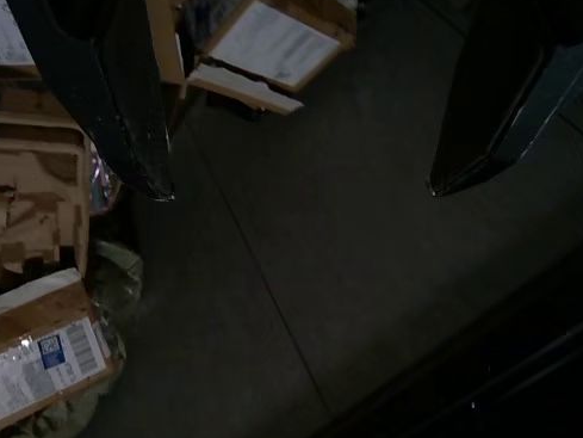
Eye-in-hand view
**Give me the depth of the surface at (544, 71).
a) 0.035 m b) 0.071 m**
b) 0.071 m

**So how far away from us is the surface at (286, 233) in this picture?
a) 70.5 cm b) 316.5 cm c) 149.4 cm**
a) 70.5 cm

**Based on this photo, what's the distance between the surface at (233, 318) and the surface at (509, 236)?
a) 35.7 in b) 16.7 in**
b) 16.7 in

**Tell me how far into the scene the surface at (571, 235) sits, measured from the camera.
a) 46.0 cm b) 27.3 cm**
a) 46.0 cm

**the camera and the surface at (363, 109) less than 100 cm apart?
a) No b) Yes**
b) Yes

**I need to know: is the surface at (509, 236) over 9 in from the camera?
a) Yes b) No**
a) Yes

